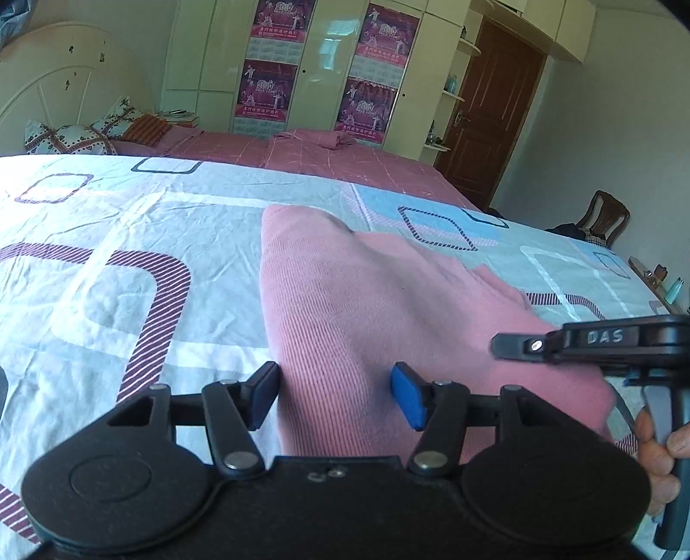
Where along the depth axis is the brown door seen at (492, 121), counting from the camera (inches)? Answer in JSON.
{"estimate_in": 103.8}

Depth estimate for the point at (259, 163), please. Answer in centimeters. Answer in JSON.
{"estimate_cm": 131.2}

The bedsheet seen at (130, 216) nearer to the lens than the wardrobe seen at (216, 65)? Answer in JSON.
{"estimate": true}

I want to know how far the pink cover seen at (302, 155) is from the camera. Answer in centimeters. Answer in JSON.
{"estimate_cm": 136.0}

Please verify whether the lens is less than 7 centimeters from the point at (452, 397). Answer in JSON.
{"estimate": false}

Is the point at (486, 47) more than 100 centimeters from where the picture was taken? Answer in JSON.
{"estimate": true}

